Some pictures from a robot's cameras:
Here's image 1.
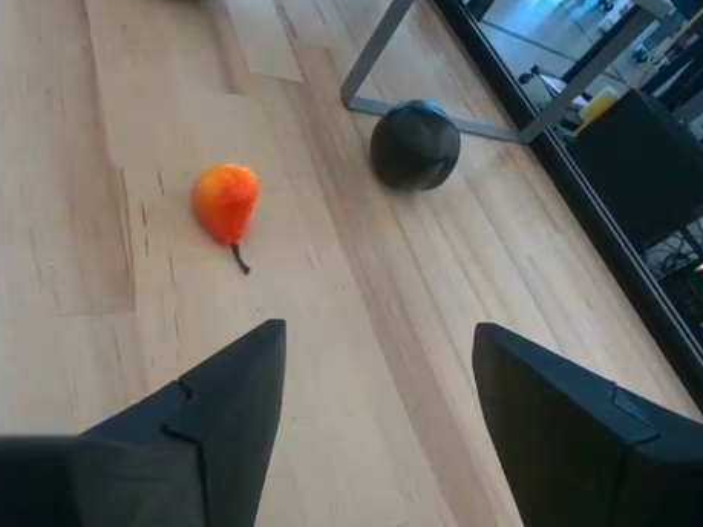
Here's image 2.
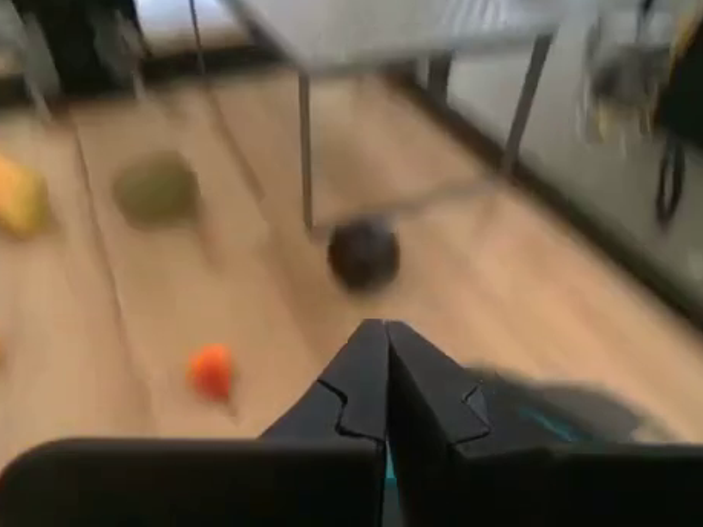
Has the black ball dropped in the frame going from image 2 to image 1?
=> no
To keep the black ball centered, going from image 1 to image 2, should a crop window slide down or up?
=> down
